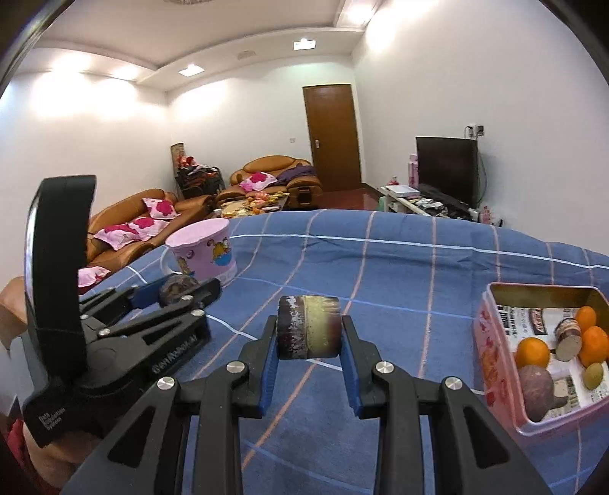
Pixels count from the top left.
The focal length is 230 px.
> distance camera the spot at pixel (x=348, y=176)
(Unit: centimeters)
419 centimeters
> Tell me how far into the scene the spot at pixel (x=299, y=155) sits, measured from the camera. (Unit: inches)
155 inches
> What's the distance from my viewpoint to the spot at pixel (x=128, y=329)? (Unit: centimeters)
10 centimeters
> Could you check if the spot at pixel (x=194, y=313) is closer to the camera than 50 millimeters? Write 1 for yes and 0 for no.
0
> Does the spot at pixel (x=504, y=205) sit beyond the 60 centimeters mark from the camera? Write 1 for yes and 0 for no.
1
